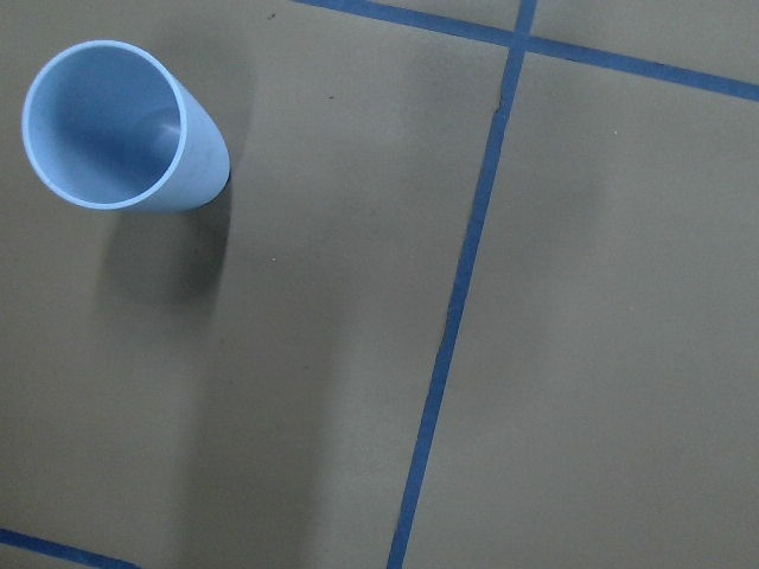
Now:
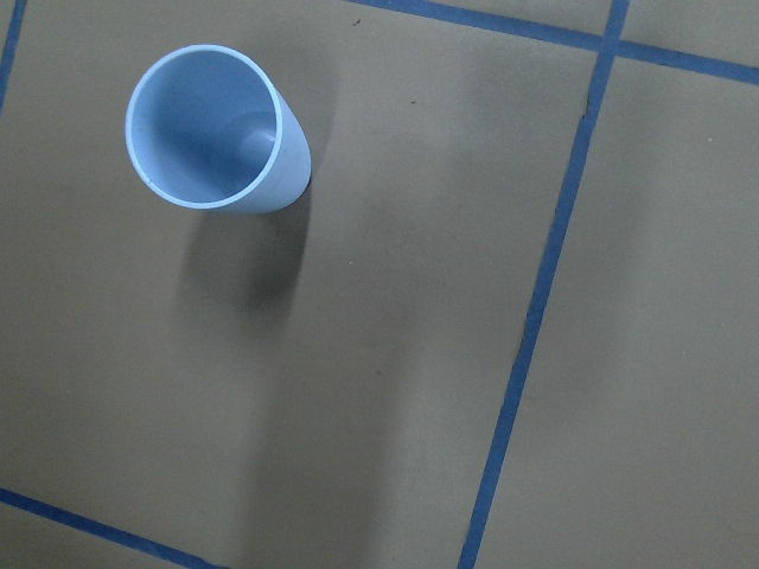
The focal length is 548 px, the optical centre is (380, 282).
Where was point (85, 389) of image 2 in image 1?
[2, 398]
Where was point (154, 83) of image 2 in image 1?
[51, 80]
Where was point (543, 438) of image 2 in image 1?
[467, 424]
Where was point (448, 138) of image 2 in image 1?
[367, 132]
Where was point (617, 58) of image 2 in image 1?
[527, 54]
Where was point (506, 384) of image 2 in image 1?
[431, 374]
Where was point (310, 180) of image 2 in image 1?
[229, 177]
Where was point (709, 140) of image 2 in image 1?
[615, 132]
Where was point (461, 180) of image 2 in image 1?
[381, 175]
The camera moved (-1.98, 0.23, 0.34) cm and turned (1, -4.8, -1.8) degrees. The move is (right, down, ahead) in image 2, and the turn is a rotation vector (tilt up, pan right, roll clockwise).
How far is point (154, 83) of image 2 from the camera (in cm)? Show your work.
Same point in image 1: (51, 80)
Lens distortion: small
Without the rotation = (51, 80) rotated by (-1, 4.8, 1.8) degrees = (118, 90)
Shift in x = 118 - 154 = -36 px
Pixels from centre = 118 - 380 = -262 px
Depth = (focal length · move right - pixels from centre · move ahead) / shift = (548 · (-1.98) - (-262) · 0.34) / (-36) = (-1085.04 - (-89.08)) / (-36) = -995.96 / (-36) = 27.7 cm
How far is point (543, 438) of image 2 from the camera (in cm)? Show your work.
Same point in image 1: (467, 424)
Lens distortion: small
Without the rotation = (467, 424) rotated by (-1, 4.8, 1.8) degrees = (511, 440)
Shift in x = 511 - 543 = -32 px
Pixels from centre = 511 - 380 = 131 px
Depth = (focal length · move right - pixels from centre · move ahead) / shift = (548 · (-1.98) - 131 · 0.34) / (-32) = (-1085.04 - 44.54) / (-32) = -1129.58 / (-32) = 35.3 cm
